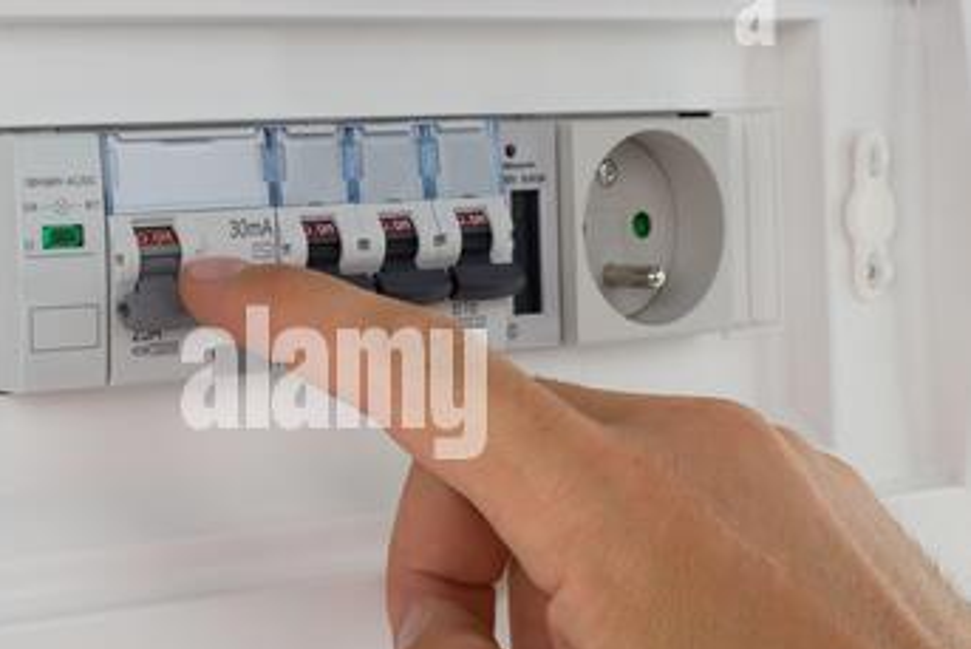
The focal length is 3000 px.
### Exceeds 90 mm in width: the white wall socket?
No.

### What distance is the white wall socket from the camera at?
625 mm.

